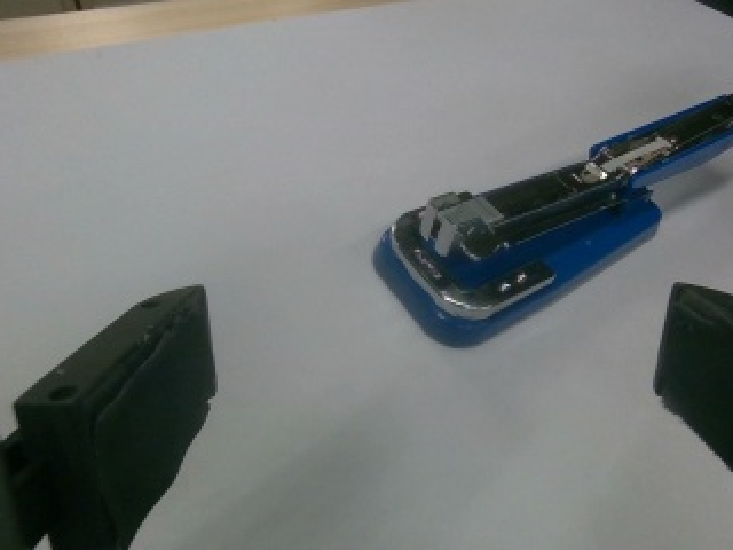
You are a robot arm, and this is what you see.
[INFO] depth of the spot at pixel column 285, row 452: 147 millimeters.
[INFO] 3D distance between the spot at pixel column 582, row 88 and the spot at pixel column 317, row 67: 173 millimeters.
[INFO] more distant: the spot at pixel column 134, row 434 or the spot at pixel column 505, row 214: The spot at pixel column 505, row 214.
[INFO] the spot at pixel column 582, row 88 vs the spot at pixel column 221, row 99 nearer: The spot at pixel column 221, row 99.
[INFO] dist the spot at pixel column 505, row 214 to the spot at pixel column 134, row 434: 145 millimeters.
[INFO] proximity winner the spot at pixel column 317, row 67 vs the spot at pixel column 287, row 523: The spot at pixel column 287, row 523.
